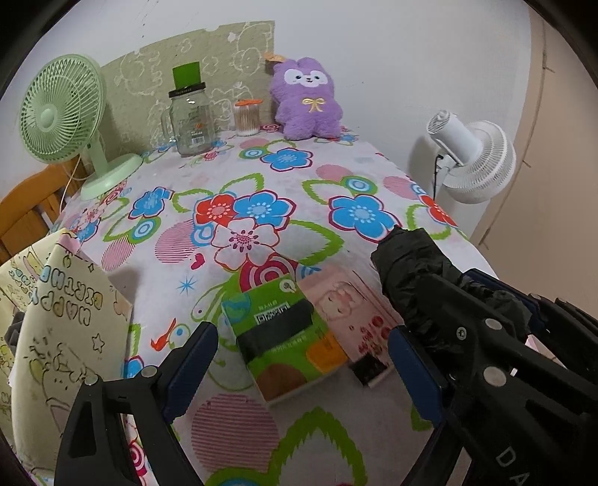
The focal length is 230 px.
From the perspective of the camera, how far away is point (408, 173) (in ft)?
2.315

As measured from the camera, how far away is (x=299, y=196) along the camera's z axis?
0.870ft

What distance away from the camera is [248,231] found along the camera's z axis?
0.225 meters

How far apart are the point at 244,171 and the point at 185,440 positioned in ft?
1.078

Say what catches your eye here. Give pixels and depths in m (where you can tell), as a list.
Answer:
- cotton swab jar (247, 117): 0.405 m
- pink tissue pack (351, 313): 0.147 m
- green tissue pack (288, 336): 0.131 m
- green lid (187, 75)
- cream paper bag (55, 328)
- green desk fan (63, 112)

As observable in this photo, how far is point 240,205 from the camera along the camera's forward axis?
25.5 cm

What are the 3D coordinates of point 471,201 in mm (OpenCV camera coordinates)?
(479, -169, 503)

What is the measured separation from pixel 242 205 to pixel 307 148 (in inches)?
7.67

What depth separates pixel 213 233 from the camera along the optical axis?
0.223 m

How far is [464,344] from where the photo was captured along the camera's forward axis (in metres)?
0.065

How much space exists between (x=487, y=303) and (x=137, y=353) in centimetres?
22.5

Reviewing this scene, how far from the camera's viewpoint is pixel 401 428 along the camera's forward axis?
0.107 meters

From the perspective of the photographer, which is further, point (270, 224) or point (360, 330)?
point (270, 224)

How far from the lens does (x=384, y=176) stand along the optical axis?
1.015ft

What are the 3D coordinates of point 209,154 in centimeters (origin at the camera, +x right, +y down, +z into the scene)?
(-17.1, -19.8, 37.2)

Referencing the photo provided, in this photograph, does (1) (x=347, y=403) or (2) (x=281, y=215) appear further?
(2) (x=281, y=215)

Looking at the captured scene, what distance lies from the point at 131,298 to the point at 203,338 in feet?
0.440

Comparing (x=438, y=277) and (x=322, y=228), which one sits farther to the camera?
(x=322, y=228)
